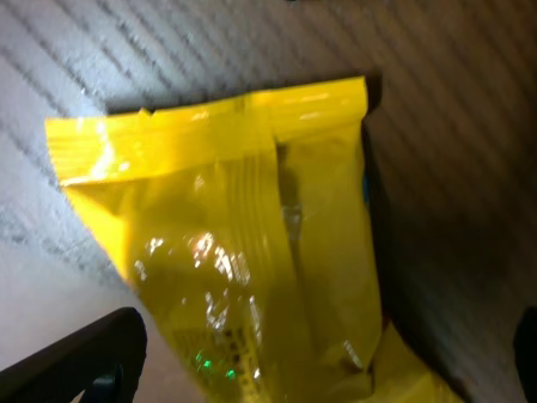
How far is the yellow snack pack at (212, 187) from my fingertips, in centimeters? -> 4.3
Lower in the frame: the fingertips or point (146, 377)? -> point (146, 377)
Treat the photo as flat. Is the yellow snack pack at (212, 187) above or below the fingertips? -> above
